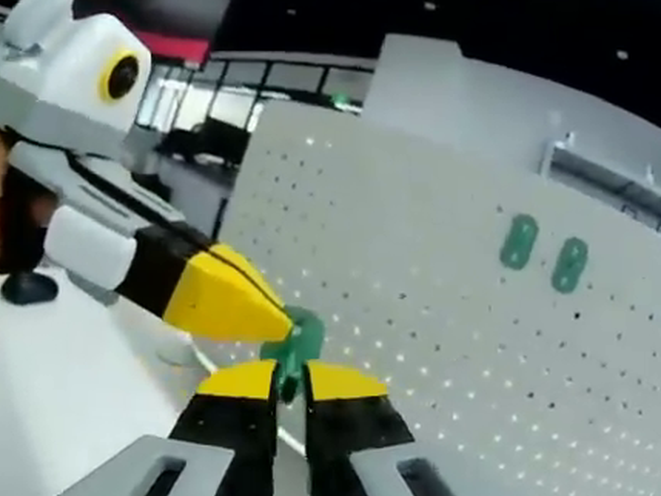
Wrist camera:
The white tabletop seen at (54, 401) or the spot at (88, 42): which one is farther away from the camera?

the white tabletop seen at (54, 401)

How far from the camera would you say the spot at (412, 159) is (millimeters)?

282 mm

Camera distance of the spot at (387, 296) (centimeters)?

29.6 cm

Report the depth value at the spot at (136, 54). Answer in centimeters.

10.8 cm

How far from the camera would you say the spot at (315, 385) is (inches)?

3.7 in

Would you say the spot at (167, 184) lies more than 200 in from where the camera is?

nope

